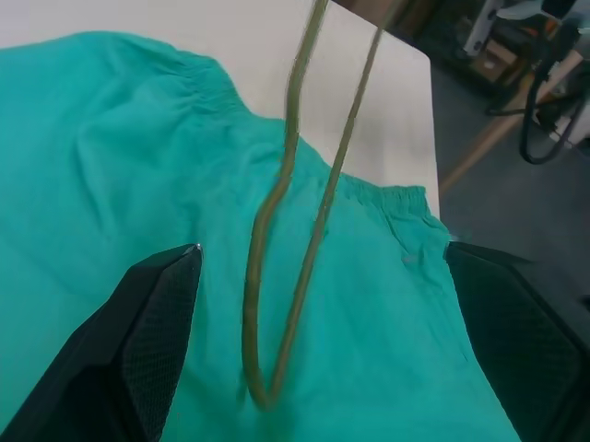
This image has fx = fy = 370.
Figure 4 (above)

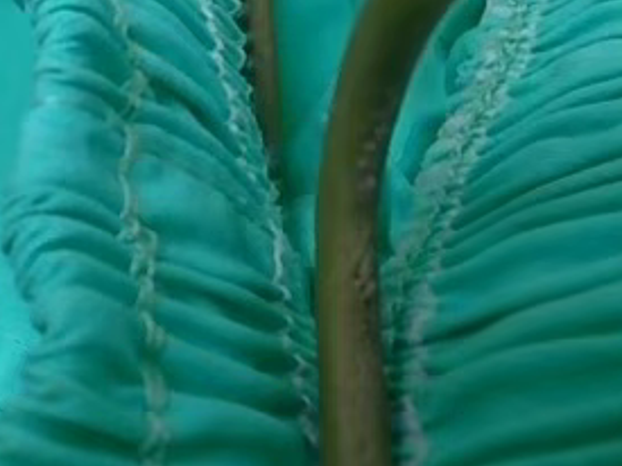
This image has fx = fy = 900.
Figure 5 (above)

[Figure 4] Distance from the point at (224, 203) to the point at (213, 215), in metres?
0.012
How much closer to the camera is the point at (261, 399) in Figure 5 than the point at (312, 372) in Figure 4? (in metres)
0.087
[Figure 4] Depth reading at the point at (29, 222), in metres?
0.161
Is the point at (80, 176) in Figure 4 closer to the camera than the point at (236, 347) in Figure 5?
nope
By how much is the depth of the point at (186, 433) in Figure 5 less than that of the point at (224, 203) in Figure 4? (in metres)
0.122
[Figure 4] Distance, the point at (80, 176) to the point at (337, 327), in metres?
0.156
